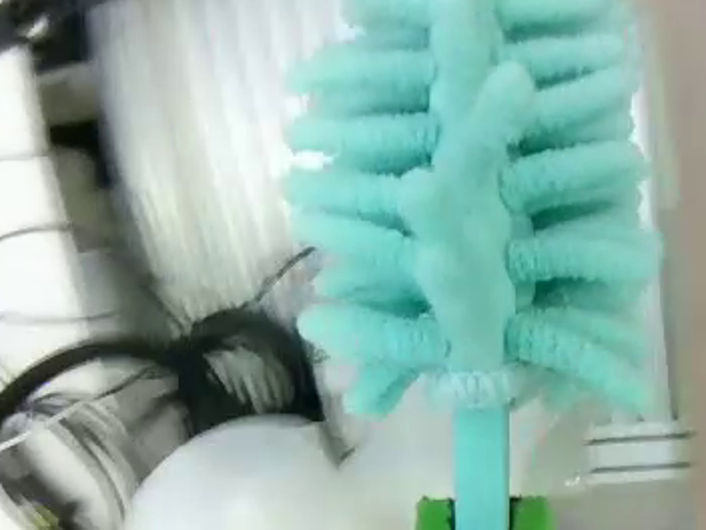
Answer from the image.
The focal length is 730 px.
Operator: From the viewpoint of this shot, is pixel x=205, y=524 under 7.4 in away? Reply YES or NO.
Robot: NO
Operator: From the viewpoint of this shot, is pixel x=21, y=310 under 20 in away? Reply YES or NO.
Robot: NO
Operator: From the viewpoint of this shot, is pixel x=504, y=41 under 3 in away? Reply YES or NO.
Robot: NO
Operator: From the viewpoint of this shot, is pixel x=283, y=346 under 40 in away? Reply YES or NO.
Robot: YES
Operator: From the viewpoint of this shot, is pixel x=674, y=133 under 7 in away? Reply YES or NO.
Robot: NO
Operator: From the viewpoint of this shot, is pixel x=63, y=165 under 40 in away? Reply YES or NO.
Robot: YES
